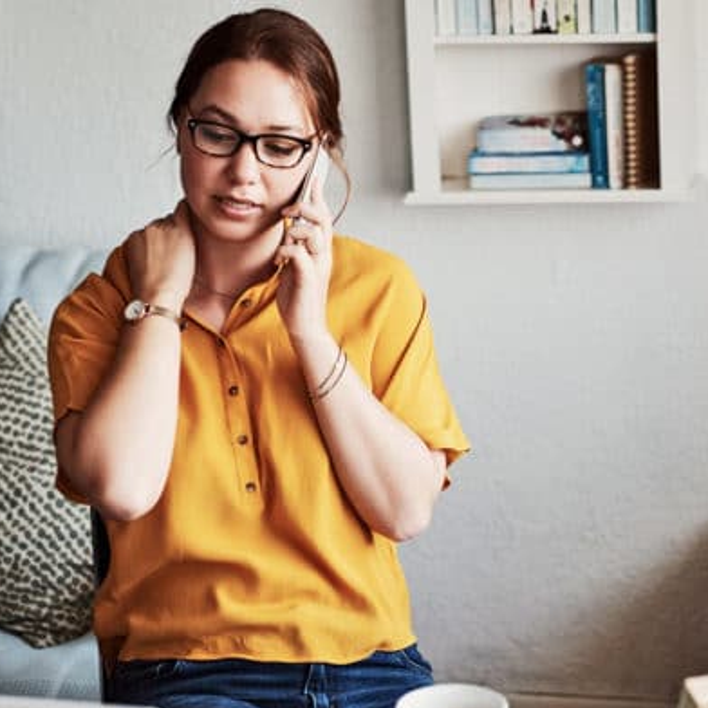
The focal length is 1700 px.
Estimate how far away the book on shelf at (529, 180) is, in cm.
273.6
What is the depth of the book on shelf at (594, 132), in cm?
268.8
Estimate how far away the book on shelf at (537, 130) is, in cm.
273.4
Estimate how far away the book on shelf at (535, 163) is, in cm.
272.5
